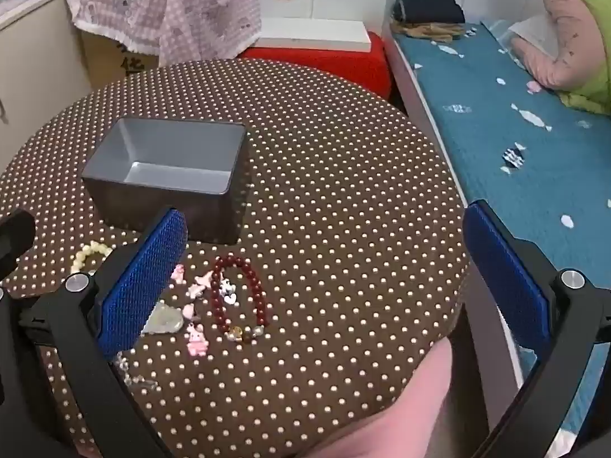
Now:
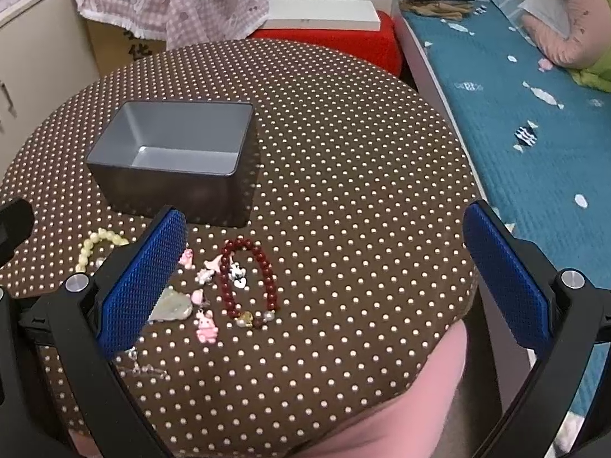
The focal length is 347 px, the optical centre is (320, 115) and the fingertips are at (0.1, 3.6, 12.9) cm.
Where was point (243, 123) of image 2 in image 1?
[235, 142]
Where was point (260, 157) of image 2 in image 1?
[251, 176]
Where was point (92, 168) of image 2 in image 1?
[85, 181]
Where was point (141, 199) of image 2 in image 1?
[133, 214]
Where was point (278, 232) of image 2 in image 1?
[268, 251]
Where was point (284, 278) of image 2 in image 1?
[274, 295]
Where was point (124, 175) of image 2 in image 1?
[117, 189]
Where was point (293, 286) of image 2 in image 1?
[282, 302]
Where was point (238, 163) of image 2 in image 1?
[230, 182]
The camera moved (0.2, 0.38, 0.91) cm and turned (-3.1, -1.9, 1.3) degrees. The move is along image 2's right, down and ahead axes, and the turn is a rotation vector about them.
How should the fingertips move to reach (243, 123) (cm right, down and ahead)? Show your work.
Match in image 1: (235, 142)
Lens distortion: small
With the camera's turn undone = (235, 142) rotated by (3.1, 1.9, -1.3) degrees = (248, 125)
Shift in x = 248 - 243 = 5 px, too small to triangulate
Depth by eye ≈ 33.8 cm
Right of the camera = (x - centre x) * depth / focal length = (243 - 320) * 33.8 / 347 = -7.5 cm
Down from the camera = (y - centre y) * depth / focal length = (123 - 115) * 33.8 / 347 = 0.8 cm
Offset = (right, down, depth) - fingertips = (-7.5, 0.8, 33.8) - (0.1, 3.6, 12.9) = (-7.6, -2.8, 20.9) cm
Between the fingers? no
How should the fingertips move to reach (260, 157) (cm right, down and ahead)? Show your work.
Match in image 1: (251, 176)
Lens distortion: small
With the camera's turn undone = (251, 176) rotated by (3.1, 1.9, -1.3) degrees = (265, 158)
Shift in x = 265 - 260 = 5 px, too small to triangulate
Depth by eye ≈ 35.5 cm
Right of the camera = (x - centre x) * depth / focal length = (260 - 320) * 35.5 / 347 = -6.1 cm
Down from the camera = (y - centre y) * depth / focal length = (157 - 115) * 35.5 / 347 = 4.3 cm
Offset = (right, down, depth) - fingertips = (-6.1, 4.3, 35.5) - (0.1, 3.6, 12.9) = (-6.2, 0.7, 22.6) cm
Between the fingers? no
